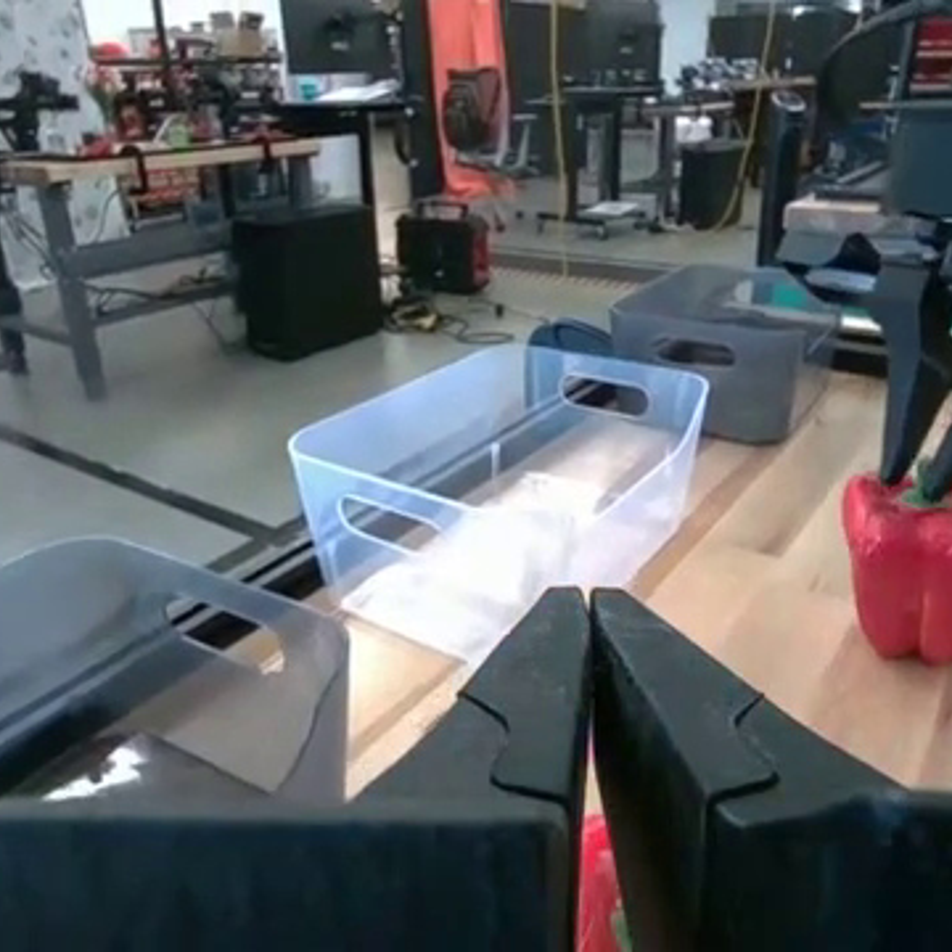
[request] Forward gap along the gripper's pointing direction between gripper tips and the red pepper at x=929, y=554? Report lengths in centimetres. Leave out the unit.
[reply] 20.5
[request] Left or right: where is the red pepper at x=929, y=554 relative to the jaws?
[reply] right
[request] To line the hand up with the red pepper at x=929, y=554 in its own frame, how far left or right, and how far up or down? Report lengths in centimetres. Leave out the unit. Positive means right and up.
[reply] (14.9, -8.3)
